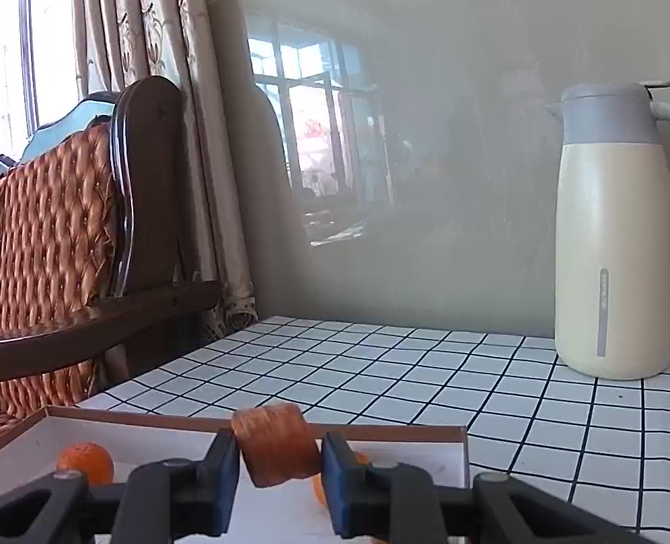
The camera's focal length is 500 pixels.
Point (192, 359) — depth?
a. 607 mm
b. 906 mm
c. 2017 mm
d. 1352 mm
a
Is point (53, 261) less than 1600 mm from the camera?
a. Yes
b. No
a
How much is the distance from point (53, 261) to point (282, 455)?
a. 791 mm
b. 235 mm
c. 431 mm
a
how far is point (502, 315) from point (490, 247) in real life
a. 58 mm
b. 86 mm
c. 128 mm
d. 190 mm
b
